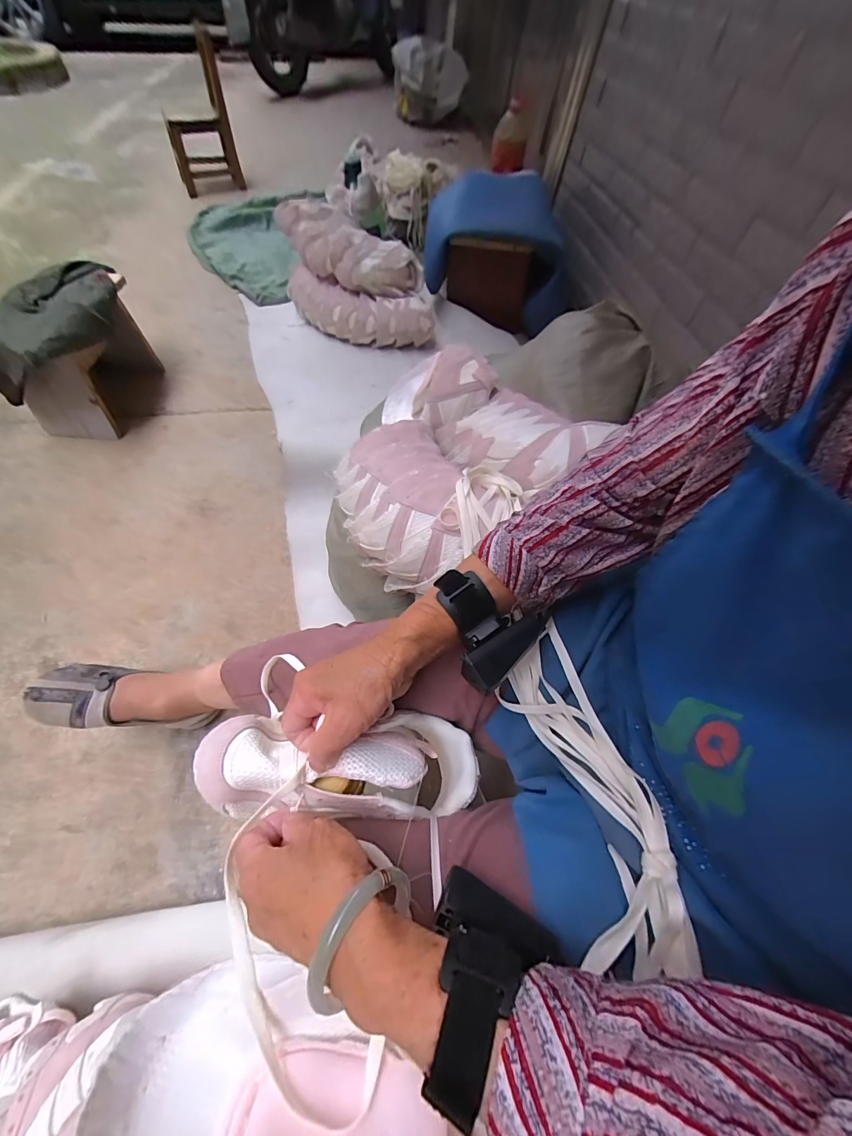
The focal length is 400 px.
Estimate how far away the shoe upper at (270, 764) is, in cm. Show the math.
Edges: (193, 770), (478, 764)
Physical span ~ 23.5 cm
Span in the image = sqrt((478 - 193)**2 + (770 - 764)**2) = 285 px
Distance = focal length * physical span / span in the image = 400 * 23.5 / 285 = 33.0 cm
